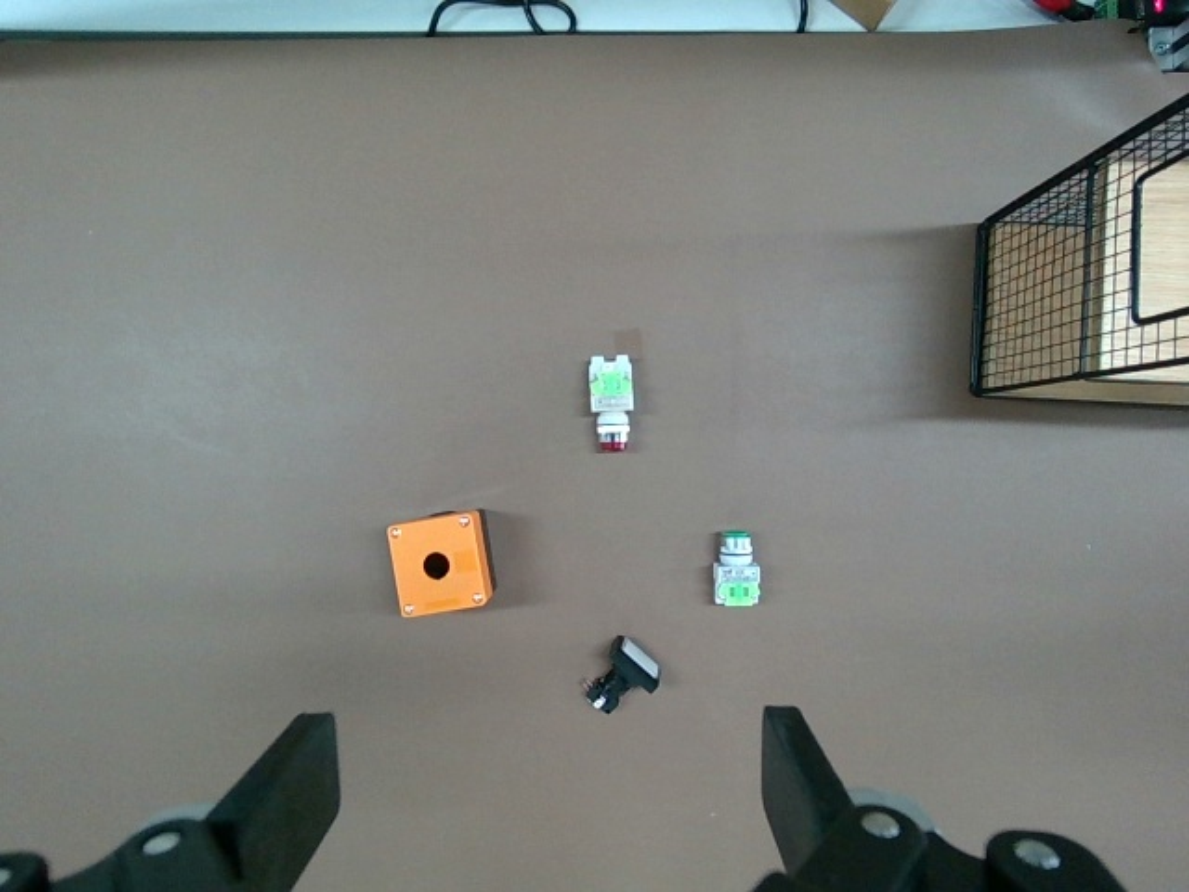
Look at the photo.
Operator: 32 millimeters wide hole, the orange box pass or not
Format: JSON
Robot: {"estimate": false}
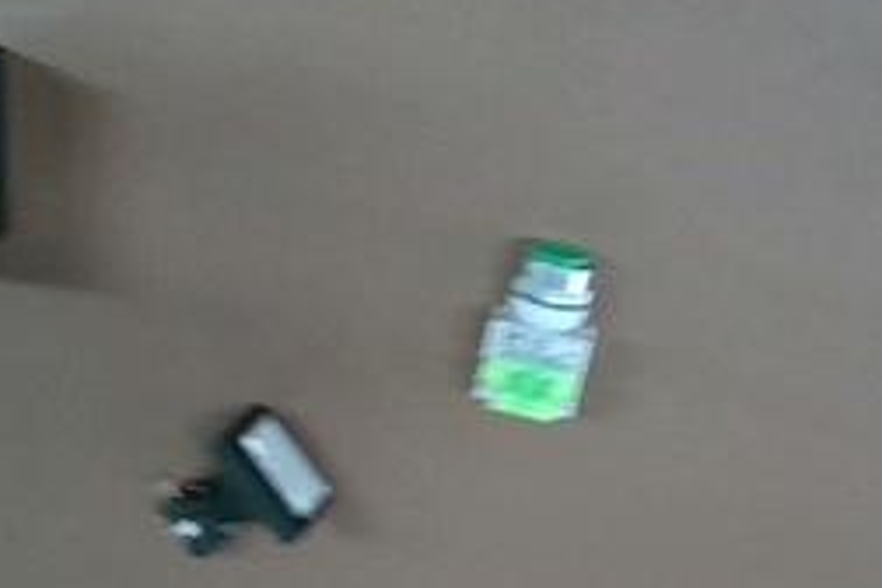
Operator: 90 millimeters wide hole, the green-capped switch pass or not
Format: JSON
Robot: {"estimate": true}
